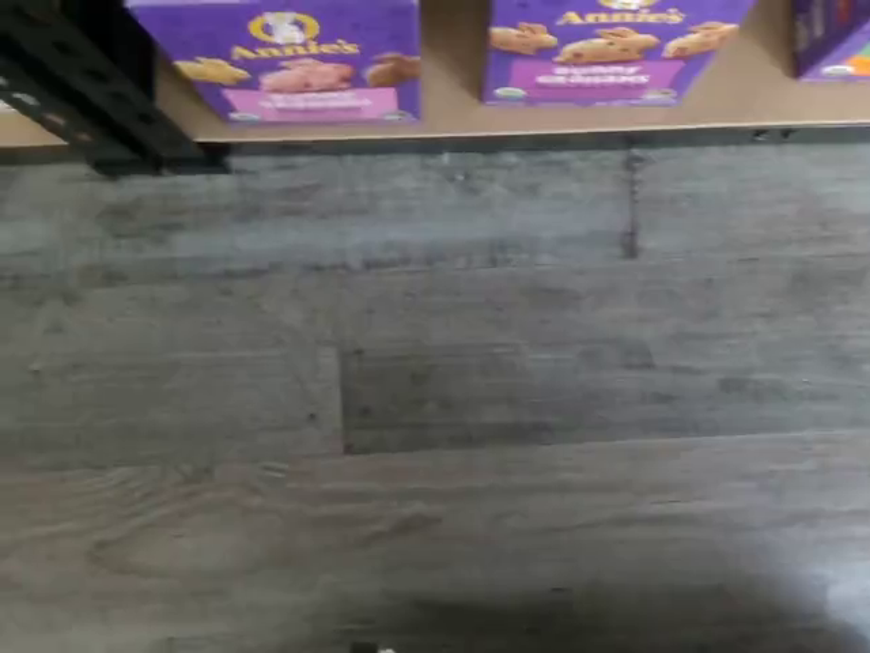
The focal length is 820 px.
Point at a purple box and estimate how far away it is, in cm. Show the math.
Location: (267, 60)
Opposite edges: (173, 61), (419, 61)
Span in the image = 419 - 173 = 246 px
True span ~ 13.5 cm
Depth = focal length * true span / span in the image = 820 * 13.5 / 246 = 45.0 cm
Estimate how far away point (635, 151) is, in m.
0.66
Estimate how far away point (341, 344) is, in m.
0.65
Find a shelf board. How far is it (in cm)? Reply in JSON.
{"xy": [748, 89], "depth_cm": 59.0}
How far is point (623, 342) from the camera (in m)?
0.64
